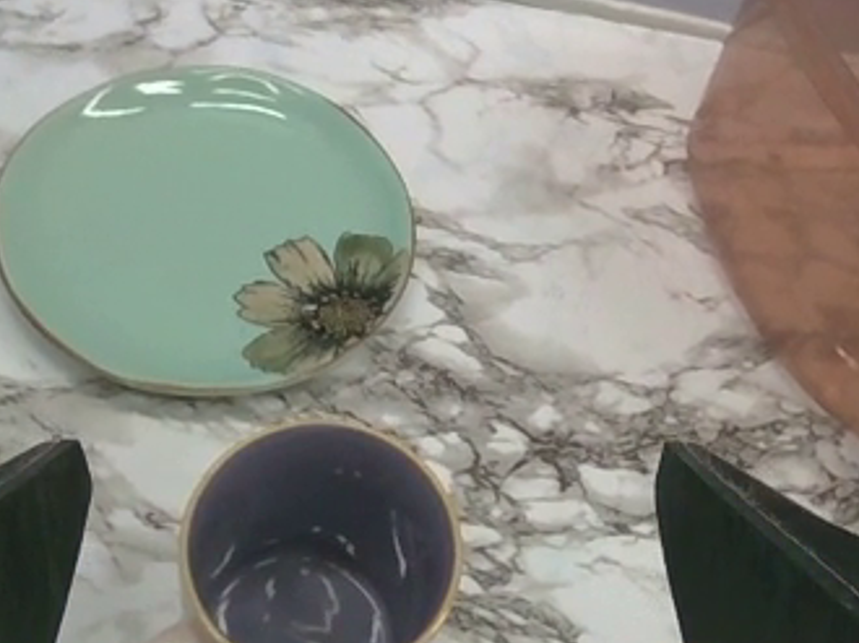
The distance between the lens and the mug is 377 mm.
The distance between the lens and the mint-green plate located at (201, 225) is 502 mm.
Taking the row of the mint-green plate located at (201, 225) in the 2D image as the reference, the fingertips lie below it.
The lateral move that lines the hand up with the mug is 27 mm to the left.
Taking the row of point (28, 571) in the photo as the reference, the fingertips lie above it.
